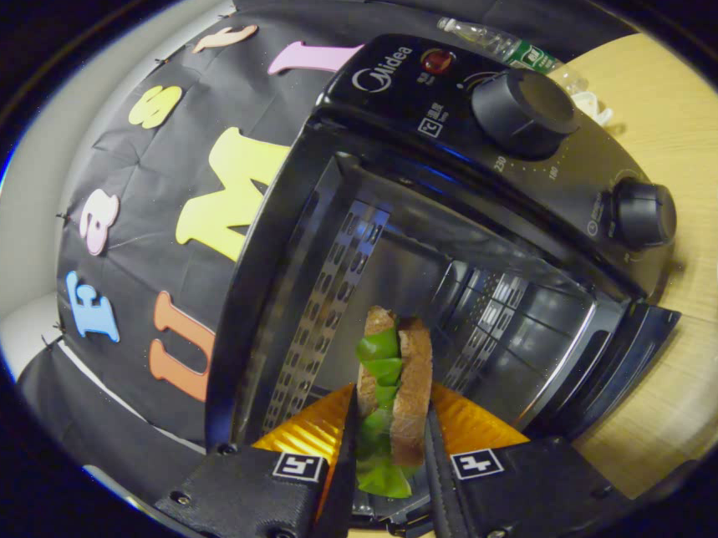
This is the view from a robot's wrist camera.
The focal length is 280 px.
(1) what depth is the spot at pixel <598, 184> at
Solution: ~0.062 m.
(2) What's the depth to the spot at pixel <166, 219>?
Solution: ~0.560 m.
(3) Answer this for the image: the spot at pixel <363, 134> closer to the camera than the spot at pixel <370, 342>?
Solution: Yes.
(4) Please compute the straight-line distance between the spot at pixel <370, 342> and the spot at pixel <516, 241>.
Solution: ~0.076 m.
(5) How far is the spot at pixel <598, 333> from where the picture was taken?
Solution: ~0.086 m.
